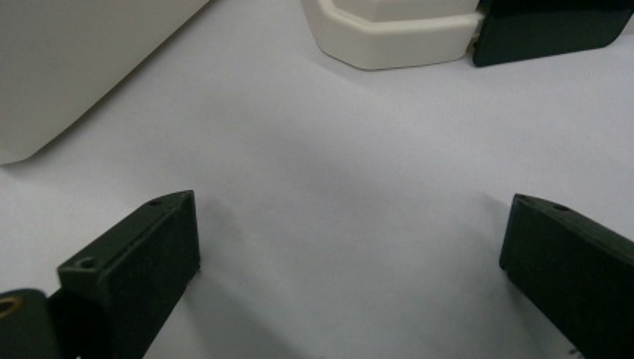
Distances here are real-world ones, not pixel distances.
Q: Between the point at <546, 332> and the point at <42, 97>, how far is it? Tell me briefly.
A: Around 15.8cm, point to point.
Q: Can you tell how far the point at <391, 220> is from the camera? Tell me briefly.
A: I'd estimate 10.5cm.
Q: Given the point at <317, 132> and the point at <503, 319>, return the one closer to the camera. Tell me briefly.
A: The nearer one is the point at <503, 319>.
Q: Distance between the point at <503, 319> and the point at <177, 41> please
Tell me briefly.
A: I'd say 15.4cm.
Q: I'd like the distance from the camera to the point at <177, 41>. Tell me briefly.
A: 13.9cm, roughly.
